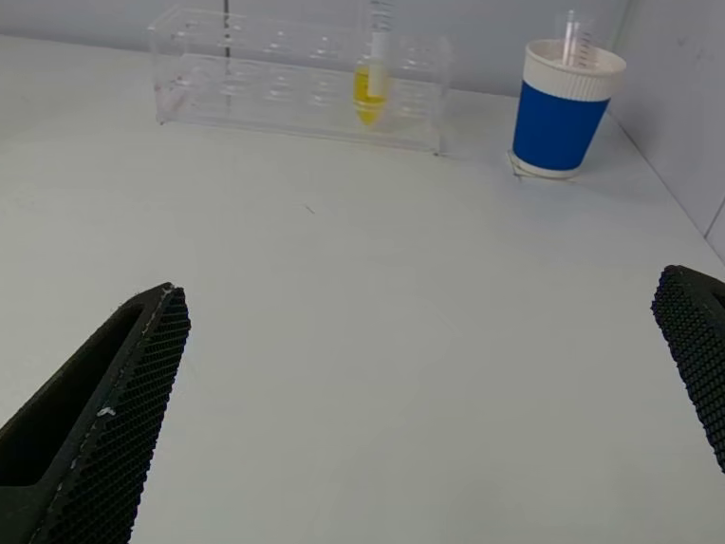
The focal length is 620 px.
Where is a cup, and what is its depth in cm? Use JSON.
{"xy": [568, 90], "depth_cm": 45.7}
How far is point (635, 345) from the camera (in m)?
0.350
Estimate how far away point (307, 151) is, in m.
0.494
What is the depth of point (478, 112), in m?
0.610
